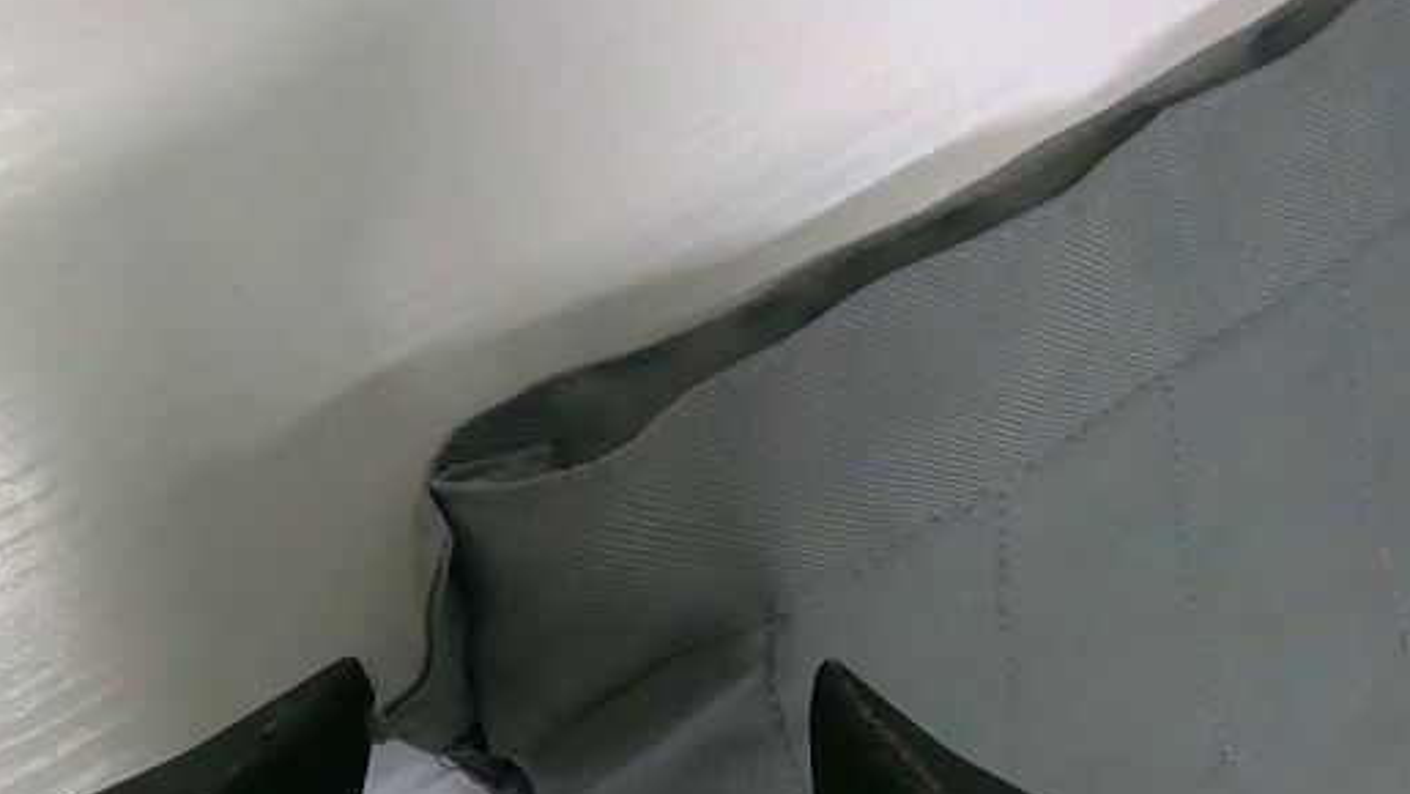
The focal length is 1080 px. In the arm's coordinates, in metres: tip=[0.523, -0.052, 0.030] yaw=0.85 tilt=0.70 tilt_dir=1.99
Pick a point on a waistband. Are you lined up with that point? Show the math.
Waistband: at (902, 412)
Going straight down, the gripper lands at: (575, 669)
Offset right in the image ≈ 0.051 m
Offset up in the image ≈ 0.034 m
Image right, in the arm's axes = (cos(yaw), sin(yaw)) = (cos(0.85), sin(0.85)) = (0.660, 0.751)
Image up, in the arm's axes = (-sin(yaw), cos(yaw)) = (-0.751, 0.660)
Move = offset right × image right + offset up × image up = 0.051 × (0.660, 0.751) + 0.034 × (-0.751, 0.660) = (0.008, 0.061) m
New position = tip + move = (0.523, -0.052) + (0.008, 0.061) = (0.531, 0.009) m
Distance to move = √(0.008² + 0.061²) = 0.062 m
Lined up (within 0.02 m)? 0.062 ≥ 0.02, so no
